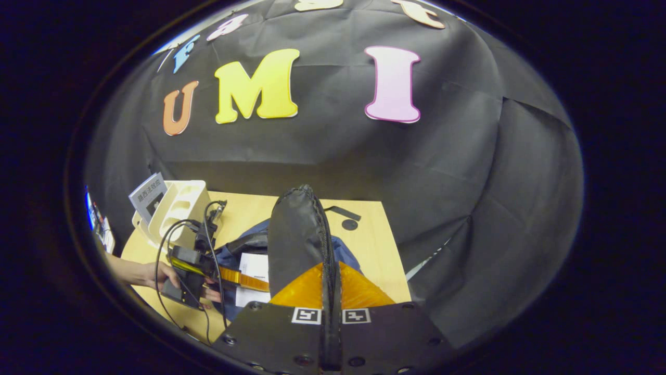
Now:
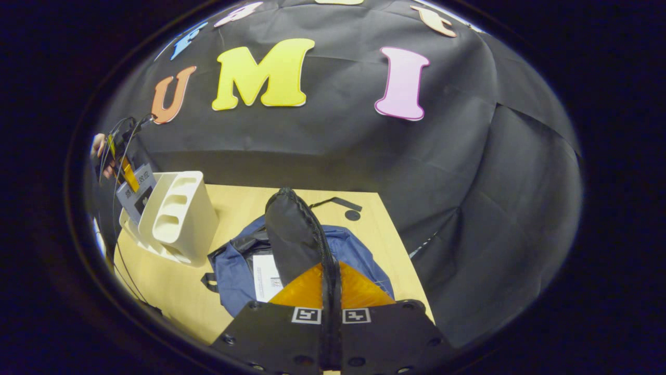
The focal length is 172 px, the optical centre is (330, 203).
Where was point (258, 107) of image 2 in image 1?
[256, 119]
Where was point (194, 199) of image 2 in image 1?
[196, 205]
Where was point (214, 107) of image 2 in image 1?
[218, 121]
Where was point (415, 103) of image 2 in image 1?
[409, 104]
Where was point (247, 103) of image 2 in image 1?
[246, 116]
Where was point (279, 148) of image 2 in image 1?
[278, 158]
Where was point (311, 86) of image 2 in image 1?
[302, 96]
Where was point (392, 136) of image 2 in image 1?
[388, 141]
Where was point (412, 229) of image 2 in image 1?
[421, 239]
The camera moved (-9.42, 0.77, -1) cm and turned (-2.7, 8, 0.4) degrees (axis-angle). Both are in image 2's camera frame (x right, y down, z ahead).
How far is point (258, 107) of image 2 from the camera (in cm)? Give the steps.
In image 1: (256, 119)
Lens distortion: too large to triangulate
Estimated depth ≈ 45.6 cm
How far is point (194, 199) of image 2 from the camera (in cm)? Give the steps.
In image 1: (196, 205)
Lens distortion: too large to triangulate
Estimated depth ≈ 34.4 cm
